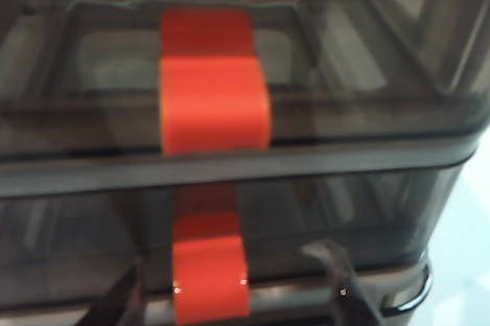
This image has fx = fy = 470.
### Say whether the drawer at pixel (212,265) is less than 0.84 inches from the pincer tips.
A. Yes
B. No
A

